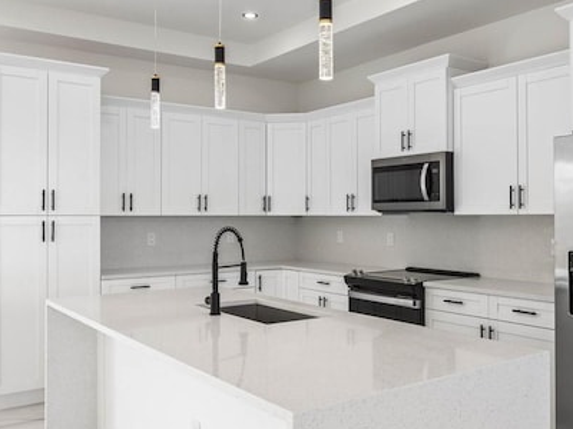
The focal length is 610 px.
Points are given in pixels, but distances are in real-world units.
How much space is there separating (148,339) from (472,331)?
2.23 m

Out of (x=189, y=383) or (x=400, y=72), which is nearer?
(x=189, y=383)

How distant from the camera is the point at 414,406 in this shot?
5.53 feet

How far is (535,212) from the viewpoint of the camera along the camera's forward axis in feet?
12.1

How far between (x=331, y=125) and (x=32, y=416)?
127 inches

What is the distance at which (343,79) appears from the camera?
580 cm

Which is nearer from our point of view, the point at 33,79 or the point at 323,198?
the point at 33,79

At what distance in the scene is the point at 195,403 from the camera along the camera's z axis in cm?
262

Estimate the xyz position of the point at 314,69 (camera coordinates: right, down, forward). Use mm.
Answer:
(269, -1385, 5815)

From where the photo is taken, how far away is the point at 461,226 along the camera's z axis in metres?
4.54

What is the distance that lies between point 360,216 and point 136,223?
1.99m

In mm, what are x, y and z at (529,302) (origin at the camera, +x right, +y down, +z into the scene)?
(1376, 499, 3411)

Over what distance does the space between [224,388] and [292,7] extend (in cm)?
357

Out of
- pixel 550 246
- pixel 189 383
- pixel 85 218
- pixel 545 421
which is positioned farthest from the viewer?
pixel 85 218

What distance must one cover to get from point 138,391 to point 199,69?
11.3 ft

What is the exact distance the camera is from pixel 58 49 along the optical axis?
16.5 feet

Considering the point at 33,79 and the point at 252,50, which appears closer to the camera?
the point at 33,79

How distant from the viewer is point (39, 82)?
4.41 metres

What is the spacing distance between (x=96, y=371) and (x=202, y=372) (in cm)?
195

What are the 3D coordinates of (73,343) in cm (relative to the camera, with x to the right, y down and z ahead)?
(-117, 72, 344)

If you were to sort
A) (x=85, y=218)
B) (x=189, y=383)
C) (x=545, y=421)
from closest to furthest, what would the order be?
(x=545, y=421) → (x=189, y=383) → (x=85, y=218)

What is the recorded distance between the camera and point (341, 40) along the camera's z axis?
15.8ft

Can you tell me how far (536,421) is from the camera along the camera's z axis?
2.00m
